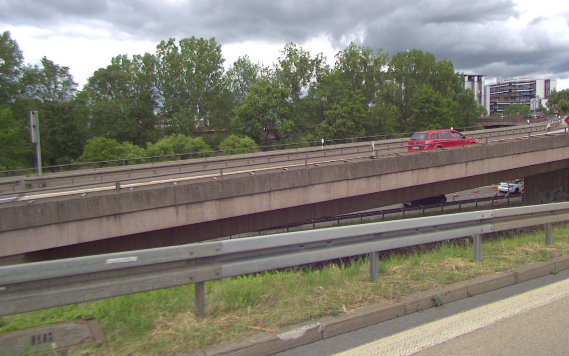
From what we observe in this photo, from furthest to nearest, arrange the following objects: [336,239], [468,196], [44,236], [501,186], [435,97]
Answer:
[435,97] > [501,186] > [468,196] > [336,239] > [44,236]

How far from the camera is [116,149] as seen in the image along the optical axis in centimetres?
5290

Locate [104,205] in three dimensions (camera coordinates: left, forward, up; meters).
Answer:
(4.95, 11.26, -0.72)

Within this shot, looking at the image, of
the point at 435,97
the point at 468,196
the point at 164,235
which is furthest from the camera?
the point at 435,97

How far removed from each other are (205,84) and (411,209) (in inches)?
1751

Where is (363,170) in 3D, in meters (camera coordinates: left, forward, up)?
(-2.92, 14.51, 0.28)

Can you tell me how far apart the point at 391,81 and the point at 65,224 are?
71.4 m

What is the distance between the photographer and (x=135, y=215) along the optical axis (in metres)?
11.7

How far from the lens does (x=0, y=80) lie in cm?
5474

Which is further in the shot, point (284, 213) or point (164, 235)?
point (284, 213)

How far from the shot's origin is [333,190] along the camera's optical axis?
14186 mm

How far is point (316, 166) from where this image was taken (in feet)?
45.1

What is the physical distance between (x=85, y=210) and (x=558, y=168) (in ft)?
103

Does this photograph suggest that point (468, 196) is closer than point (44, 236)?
No

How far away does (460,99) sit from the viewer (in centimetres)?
7332

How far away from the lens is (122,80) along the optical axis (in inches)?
2381

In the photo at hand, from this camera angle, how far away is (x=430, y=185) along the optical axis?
21.3 meters

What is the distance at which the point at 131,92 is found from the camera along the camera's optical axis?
2536 inches

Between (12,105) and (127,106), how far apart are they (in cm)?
1464

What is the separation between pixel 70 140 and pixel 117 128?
21.1ft

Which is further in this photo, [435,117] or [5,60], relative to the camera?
[435,117]

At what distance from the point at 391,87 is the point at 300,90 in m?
17.5

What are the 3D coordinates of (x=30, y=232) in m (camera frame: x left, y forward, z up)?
(6.59, 10.69, -1.33)
